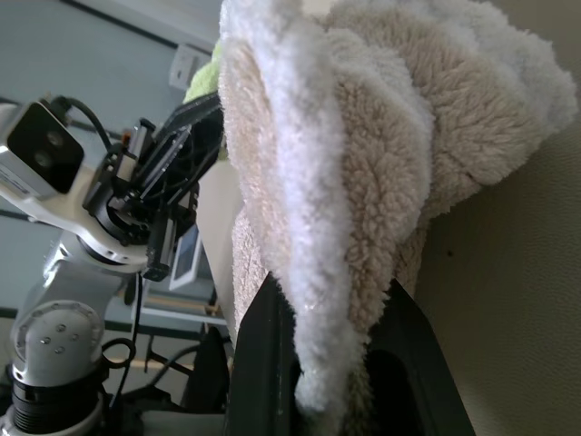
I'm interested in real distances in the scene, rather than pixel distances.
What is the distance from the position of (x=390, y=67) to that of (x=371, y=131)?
0.065ft

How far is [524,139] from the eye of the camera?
74mm

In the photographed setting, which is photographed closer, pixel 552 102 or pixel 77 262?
pixel 552 102

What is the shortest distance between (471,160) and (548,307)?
4.7cm

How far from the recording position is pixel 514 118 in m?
0.07

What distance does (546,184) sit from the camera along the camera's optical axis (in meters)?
0.09

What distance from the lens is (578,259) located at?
85mm

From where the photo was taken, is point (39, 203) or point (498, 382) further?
point (39, 203)

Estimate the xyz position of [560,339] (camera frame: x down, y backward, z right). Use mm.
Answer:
(30, -87, 68)

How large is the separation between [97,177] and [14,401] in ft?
0.68

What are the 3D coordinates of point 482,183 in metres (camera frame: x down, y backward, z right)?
(-0.008, -0.079, 0.044)

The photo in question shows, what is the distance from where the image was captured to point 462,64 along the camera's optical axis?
0.238ft

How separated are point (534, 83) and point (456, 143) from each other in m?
0.02

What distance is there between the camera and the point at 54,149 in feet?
0.63

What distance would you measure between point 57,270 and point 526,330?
0.870 ft

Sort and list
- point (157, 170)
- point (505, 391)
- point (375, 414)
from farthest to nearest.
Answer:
point (157, 170) → point (505, 391) → point (375, 414)

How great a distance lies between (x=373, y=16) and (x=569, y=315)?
0.09m

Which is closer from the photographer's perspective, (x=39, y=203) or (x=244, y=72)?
(x=244, y=72)

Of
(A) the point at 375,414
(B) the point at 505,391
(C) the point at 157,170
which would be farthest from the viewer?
(C) the point at 157,170

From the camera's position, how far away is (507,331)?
98mm

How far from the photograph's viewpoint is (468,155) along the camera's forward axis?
75mm

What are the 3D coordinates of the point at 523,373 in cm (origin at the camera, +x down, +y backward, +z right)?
(4.1, -9.3, 6.3)

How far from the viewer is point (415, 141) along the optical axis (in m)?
0.06
